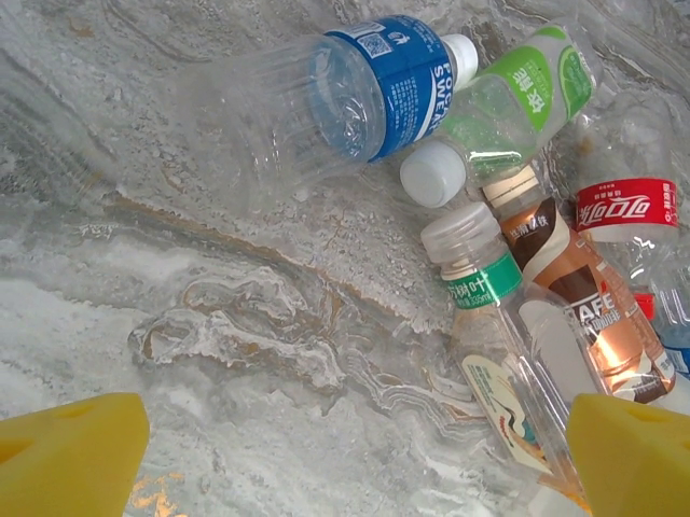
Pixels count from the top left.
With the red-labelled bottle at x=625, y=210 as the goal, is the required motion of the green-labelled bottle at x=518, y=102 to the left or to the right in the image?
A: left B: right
B
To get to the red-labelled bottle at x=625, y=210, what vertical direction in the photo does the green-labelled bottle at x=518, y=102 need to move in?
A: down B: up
A
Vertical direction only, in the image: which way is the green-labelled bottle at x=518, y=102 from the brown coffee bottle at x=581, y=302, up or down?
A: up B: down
A
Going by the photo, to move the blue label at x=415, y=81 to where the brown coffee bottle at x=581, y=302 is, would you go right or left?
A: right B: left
A
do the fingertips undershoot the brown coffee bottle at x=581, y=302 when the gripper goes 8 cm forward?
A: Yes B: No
A
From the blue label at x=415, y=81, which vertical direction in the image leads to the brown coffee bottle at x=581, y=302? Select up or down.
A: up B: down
B
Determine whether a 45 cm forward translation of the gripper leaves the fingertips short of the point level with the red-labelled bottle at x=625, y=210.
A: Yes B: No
B
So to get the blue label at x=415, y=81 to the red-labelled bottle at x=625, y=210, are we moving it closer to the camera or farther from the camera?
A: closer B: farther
B
